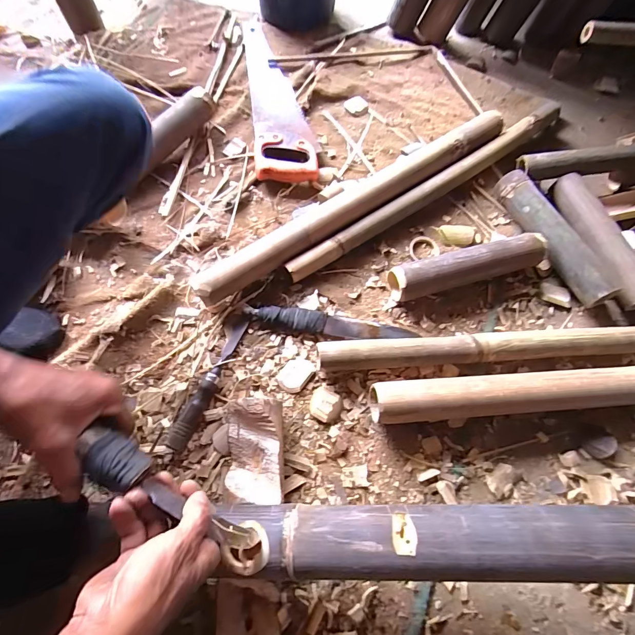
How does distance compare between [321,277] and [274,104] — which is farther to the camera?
[274,104]

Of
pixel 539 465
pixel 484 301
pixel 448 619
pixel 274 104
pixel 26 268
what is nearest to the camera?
pixel 26 268

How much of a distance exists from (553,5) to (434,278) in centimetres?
76.6

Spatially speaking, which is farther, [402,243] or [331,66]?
[331,66]

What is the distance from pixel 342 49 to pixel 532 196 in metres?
0.53

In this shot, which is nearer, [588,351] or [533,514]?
[533,514]

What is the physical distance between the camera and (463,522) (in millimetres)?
375

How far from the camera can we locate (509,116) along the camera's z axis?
759 millimetres

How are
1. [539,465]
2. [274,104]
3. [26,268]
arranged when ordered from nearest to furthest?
[26,268], [539,465], [274,104]

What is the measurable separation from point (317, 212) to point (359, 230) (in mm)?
76

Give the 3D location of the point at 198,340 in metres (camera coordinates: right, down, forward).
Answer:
(-0.181, 0.036, 0.561)

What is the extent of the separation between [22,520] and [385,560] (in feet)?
1.22

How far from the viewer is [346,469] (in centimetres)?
49.8

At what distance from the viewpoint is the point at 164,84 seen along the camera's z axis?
75.3cm

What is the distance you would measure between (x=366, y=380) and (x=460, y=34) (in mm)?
873

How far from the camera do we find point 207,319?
1.895 ft

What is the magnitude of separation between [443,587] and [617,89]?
1.06m

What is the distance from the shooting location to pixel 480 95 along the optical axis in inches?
30.95

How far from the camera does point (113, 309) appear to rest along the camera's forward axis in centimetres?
57.7

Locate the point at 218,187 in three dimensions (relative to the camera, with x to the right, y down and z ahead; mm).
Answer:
(-181, -237, 675)

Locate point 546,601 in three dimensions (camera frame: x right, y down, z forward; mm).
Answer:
(281, 349, 452)

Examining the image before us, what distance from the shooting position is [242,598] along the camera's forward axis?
42.3cm

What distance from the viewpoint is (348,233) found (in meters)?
0.61
